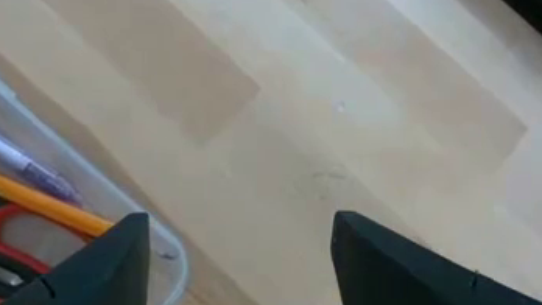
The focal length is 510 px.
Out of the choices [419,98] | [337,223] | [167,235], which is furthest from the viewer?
[419,98]

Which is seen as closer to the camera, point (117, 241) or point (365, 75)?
point (117, 241)

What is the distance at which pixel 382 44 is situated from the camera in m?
0.268

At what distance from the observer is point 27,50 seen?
0.710 feet

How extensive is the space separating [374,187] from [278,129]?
2.07 inches

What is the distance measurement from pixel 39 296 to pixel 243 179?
0.166 m

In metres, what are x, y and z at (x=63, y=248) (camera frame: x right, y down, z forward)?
(-0.085, 0.039, 0.198)

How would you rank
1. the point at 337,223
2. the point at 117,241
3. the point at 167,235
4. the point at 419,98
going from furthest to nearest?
1. the point at 419,98
2. the point at 167,235
3. the point at 337,223
4. the point at 117,241

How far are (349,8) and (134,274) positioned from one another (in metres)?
0.217

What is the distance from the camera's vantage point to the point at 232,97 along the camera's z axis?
0.238 m

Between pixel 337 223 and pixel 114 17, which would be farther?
pixel 114 17

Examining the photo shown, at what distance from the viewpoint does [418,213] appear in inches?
9.76

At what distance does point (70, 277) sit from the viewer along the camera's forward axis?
70 millimetres

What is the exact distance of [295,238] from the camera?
228mm

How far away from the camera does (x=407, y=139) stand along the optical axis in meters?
0.257

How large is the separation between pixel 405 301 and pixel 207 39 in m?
0.186

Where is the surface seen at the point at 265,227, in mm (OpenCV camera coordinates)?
(-3, 33, 226)

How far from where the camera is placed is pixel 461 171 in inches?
10.26

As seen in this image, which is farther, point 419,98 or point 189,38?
point 419,98

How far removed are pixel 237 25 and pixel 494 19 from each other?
0.471 ft

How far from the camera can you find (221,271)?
0.215 meters

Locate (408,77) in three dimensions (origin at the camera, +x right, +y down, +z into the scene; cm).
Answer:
(6.8, -3.8, 26.7)

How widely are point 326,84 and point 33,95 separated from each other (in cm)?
13.7
